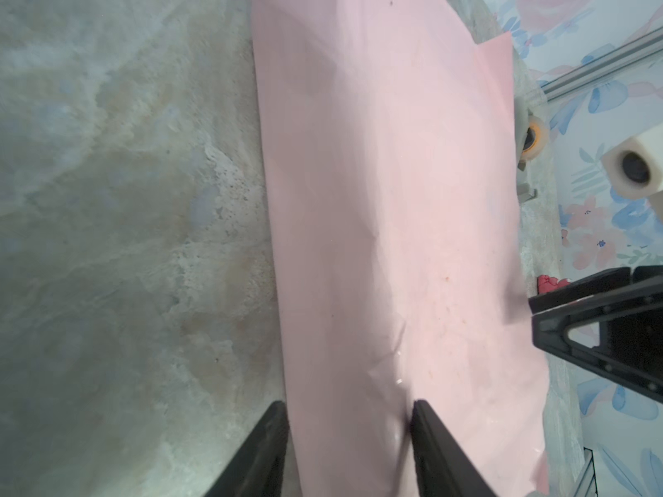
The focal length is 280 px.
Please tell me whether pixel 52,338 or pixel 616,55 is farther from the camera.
pixel 616,55
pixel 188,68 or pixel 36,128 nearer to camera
pixel 36,128
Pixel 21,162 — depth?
104 mm
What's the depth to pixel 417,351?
106 mm
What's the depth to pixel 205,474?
122 mm
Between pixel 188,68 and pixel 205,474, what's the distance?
172 mm
